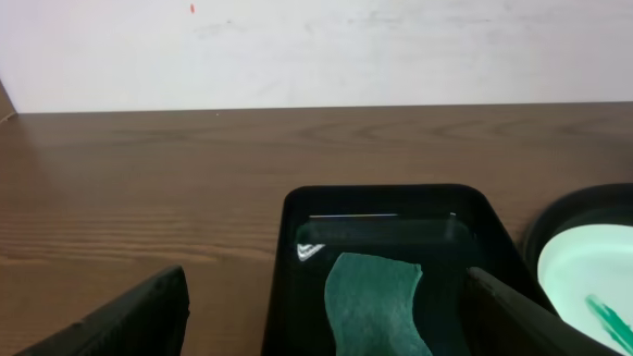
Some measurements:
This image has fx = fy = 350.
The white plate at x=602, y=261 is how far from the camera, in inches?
The white plate at x=602, y=261 sits about 11.7 inches away.

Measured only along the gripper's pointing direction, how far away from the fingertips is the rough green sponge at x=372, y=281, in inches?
I'd say 4.8 inches.

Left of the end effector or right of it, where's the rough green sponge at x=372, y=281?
Right.

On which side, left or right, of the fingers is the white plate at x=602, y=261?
Right.

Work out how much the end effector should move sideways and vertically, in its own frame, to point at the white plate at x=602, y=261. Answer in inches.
The in-plane displacement from the gripper axis to the white plate at x=602, y=261 amounts to 9.4 inches to the right and 5.4 inches down.

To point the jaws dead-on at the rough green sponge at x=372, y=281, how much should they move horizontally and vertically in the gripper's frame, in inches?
Move 1.4 inches to the right and 4.7 inches down.

